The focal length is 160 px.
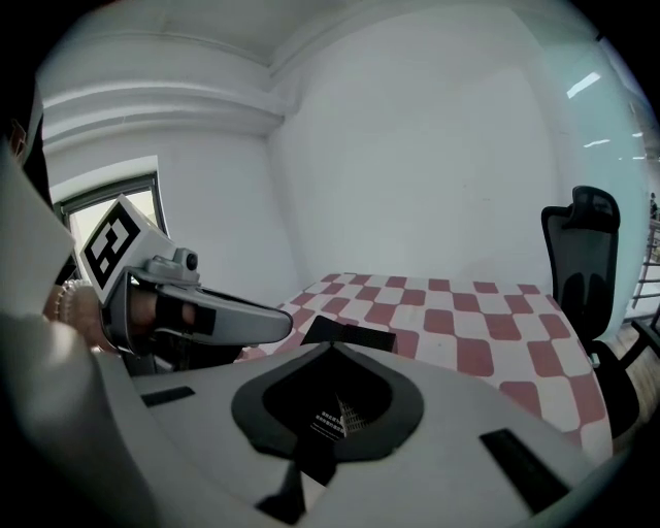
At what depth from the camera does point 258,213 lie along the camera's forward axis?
4.366 ft

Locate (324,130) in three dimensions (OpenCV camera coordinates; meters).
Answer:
(-0.059, -1.013, 0.969)

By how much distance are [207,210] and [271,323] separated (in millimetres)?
1324

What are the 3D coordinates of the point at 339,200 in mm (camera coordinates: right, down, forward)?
(58, -482, 1134)

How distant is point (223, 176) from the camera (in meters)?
1.031

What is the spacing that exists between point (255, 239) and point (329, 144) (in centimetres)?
100.4

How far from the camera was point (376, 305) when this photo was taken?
407mm

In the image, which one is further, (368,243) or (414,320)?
(368,243)

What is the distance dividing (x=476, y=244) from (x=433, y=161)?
55.7cm

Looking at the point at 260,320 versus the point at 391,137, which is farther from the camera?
the point at 391,137

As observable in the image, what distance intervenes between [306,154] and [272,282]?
1.207m

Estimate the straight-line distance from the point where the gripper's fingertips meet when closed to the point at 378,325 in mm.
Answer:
267

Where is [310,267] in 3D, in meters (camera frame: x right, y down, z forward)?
(-0.217, 0.039, 1.582)

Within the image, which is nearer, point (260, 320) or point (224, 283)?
point (260, 320)

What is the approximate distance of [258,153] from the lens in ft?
4.132

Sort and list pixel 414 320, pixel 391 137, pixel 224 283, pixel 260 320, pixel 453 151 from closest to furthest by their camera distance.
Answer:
pixel 260 320, pixel 414 320, pixel 453 151, pixel 391 137, pixel 224 283

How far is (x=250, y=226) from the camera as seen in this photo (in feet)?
4.174

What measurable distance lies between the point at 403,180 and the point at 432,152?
246 millimetres

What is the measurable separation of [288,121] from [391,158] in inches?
40.33

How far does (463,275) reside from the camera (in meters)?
0.834

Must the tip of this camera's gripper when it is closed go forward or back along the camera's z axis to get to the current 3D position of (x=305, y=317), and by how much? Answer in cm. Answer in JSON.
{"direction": "forward", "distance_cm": 31.7}

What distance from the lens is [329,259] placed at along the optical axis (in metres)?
1.408

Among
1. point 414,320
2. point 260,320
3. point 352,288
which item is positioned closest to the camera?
point 260,320

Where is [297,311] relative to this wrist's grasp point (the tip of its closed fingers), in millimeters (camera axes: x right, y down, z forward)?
(-99, 94, 352)

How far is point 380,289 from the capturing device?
0.487m

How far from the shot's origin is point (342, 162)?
39.50 inches

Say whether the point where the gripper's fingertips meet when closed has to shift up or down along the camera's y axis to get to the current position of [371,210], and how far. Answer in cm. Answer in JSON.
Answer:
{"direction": "up", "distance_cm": 42.2}
